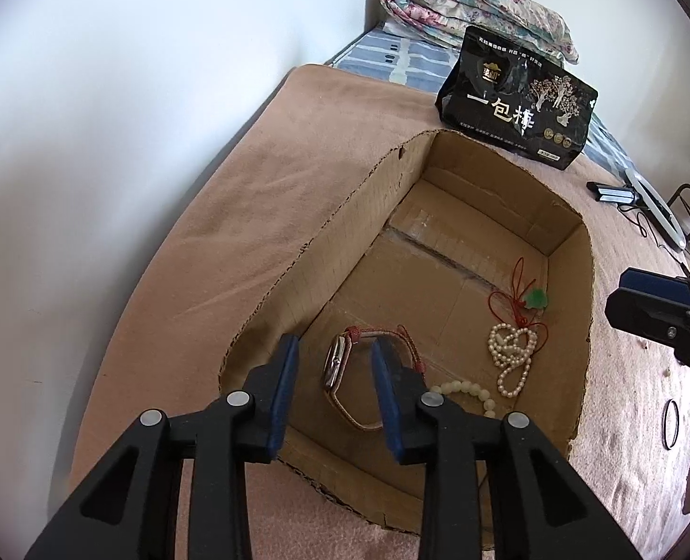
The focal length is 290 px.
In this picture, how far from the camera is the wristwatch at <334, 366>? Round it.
approx. 14 centimeters
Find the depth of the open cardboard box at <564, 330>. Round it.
approx. 16 centimeters
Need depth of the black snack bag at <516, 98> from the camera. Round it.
approx. 28 centimeters
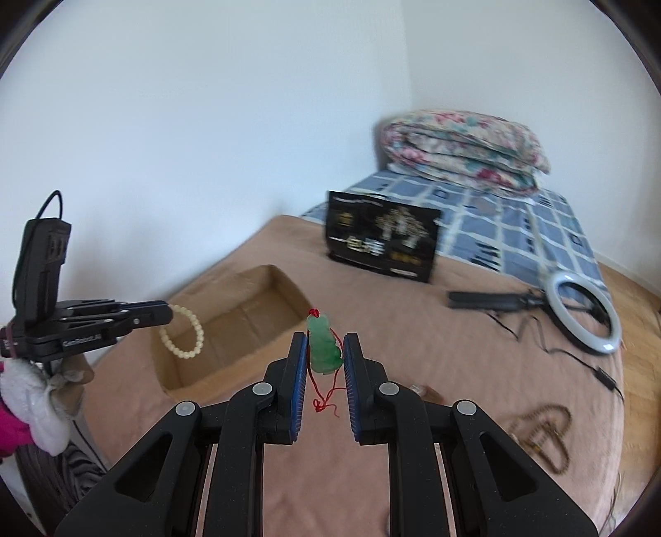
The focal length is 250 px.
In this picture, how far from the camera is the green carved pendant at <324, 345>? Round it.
approx. 12 centimeters
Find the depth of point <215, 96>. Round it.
approx. 44 centimeters
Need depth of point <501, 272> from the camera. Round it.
approx. 49 centimeters
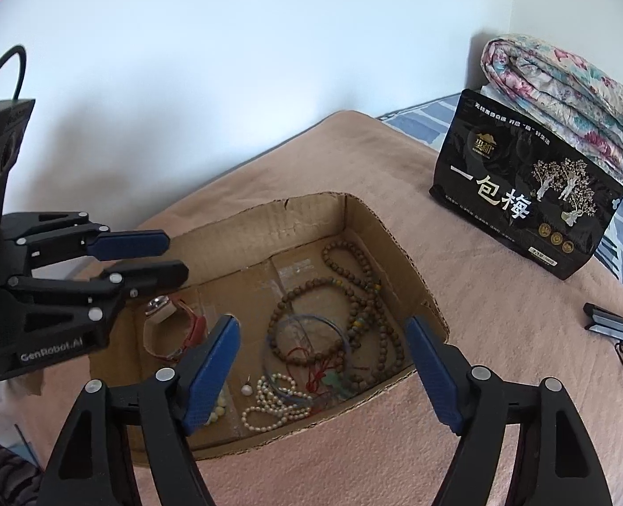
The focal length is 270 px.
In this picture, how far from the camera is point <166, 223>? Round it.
approx. 31 centimeters
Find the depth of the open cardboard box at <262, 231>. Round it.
approx. 25 centimeters
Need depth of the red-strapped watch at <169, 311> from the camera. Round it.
approx. 22 centimeters
